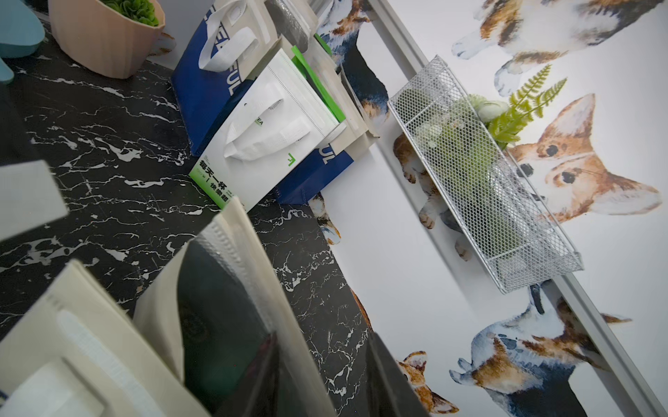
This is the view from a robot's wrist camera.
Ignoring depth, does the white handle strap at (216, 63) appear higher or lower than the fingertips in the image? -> In the image, the white handle strap at (216, 63) appears higher than the fingertips.
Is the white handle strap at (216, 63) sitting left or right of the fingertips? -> Going by the photo, left.
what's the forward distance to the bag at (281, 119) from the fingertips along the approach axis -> 29.9 cm in the pointing direction.
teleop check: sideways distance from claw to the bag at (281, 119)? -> 6.5 cm left to line up with the bag at (281, 119).
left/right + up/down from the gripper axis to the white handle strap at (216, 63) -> To center the white handle strap at (216, 63) on the tool axis, the gripper moves 18.3 cm left and 12.1 cm up.
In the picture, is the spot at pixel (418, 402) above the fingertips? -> No.
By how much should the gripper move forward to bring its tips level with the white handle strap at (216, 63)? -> About 38.7 cm along the axis.
